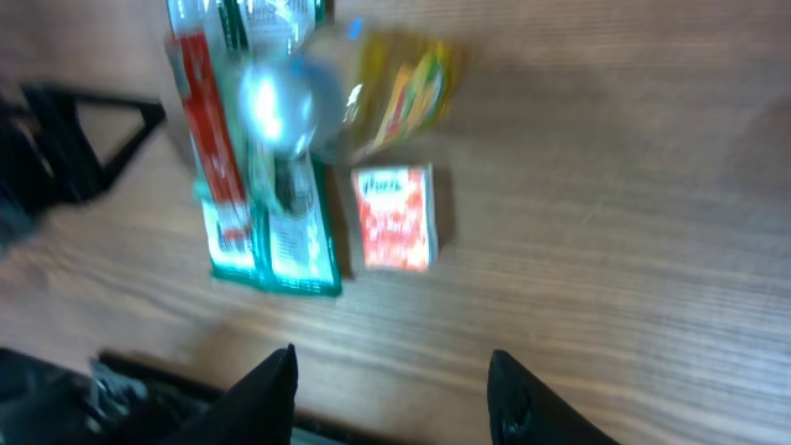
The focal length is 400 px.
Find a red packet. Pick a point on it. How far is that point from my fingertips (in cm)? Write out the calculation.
Where the fingertips would meet: at (390, 369), depth: about 9.5 cm
Red packet: at (393, 189), depth: about 27.3 cm
Ahead = object depth - fingertip depth = 27.3 - 9.5 = 17.8 cm
Right of the fingertips: about 0.2 cm
Down from the fingertips: about -5.7 cm
Distance = sqrt(ahead^2 + right^2 + down^2) = sqrt(17.8^2 + 0.2^2 + (-5.7)^2) = 18.7 cm
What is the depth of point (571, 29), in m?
0.228
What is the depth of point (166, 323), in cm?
47.0
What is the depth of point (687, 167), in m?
0.231
